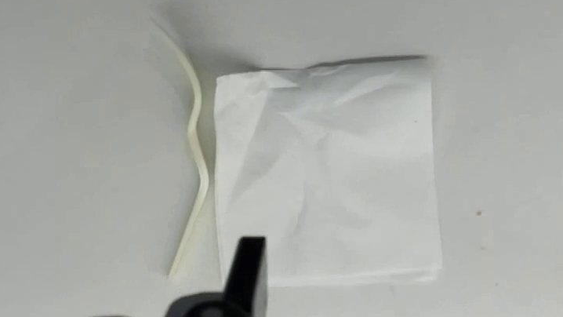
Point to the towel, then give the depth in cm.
[325, 176], 31.8 centimetres
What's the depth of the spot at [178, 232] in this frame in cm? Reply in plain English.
33.0 centimetres from the camera.
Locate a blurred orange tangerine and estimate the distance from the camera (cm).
No blurred orange tangerine in view, so I can't say.
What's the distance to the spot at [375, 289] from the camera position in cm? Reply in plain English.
Its depth is about 31.8 centimetres.
